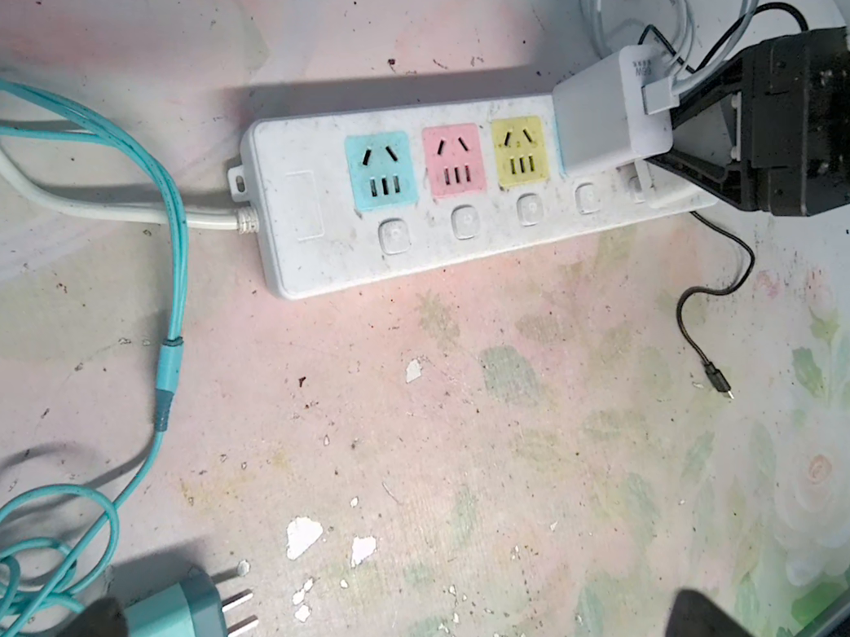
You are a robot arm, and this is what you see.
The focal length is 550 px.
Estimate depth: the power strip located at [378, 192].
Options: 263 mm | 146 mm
263 mm
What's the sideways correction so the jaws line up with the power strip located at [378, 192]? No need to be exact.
left 9 mm
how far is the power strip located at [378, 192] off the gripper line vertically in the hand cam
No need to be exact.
up 8 mm
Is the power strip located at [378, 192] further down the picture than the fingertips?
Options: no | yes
no
